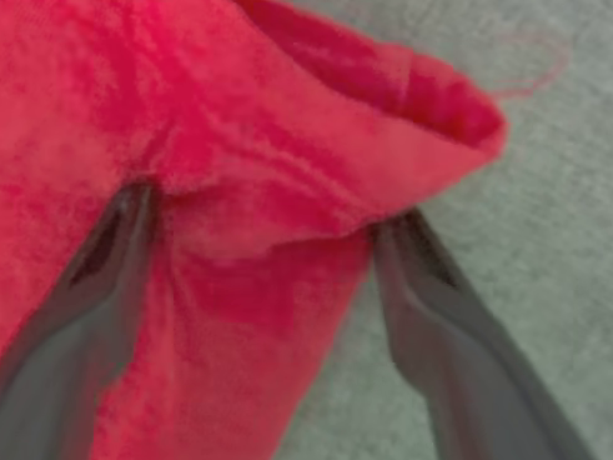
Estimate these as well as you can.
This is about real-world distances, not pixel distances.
1. how far apart the point at (242,171) and the point at (338,251)
0.022 metres
2. please estimate depth for the point at (101,81)
0.090 metres
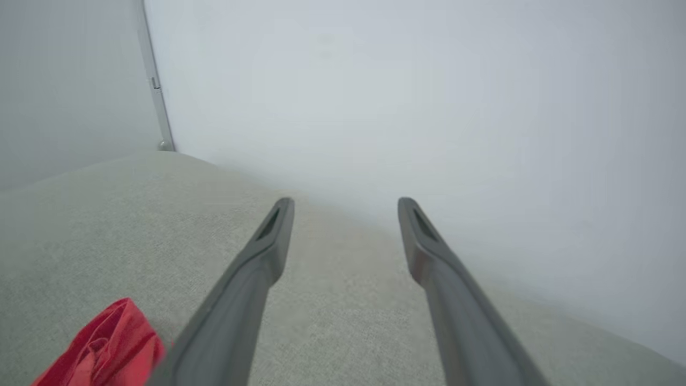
3. how far apart the point at (534,173) and the point at (540,239)
0.127 metres
4. please estimate depth for the point at (209,54)
0.713 metres
